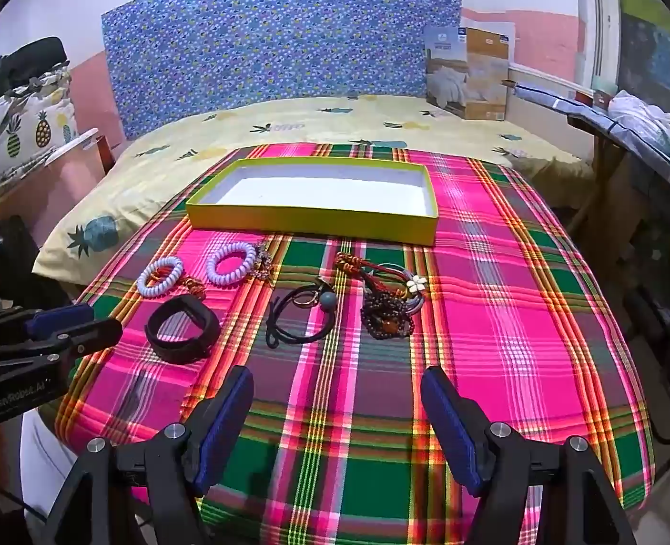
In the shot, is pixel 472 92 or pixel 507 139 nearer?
pixel 507 139

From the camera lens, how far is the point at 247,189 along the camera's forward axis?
39.3cm

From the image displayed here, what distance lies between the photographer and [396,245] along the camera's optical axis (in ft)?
0.94

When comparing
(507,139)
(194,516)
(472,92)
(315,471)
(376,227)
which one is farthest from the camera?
(472,92)

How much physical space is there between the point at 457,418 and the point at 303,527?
0.340 feet

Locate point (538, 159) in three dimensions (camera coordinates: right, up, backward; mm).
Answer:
(713, 414, -797)

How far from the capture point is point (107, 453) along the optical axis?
0.177 feet

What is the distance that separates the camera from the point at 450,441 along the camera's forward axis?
0.253 ft

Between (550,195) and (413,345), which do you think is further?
(550,195)

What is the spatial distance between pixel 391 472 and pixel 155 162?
3.355 ft

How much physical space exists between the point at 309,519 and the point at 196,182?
474 mm

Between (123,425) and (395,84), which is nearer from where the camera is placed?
(123,425)

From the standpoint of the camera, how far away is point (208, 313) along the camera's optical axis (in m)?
0.20

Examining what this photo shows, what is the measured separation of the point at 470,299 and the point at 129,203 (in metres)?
0.72

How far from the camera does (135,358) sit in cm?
18.7

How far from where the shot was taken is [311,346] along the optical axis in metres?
0.20

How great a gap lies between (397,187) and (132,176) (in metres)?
0.79

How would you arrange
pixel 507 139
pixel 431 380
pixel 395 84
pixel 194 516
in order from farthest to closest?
1. pixel 395 84
2. pixel 507 139
3. pixel 431 380
4. pixel 194 516

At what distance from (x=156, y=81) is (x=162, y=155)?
690 mm

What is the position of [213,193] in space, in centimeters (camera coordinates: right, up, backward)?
(-16.2, 10.9, -36.1)

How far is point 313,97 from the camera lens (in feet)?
4.48

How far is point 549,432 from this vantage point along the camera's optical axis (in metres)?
0.14

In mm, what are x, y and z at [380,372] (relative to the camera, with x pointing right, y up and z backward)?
(30, -65, -182)
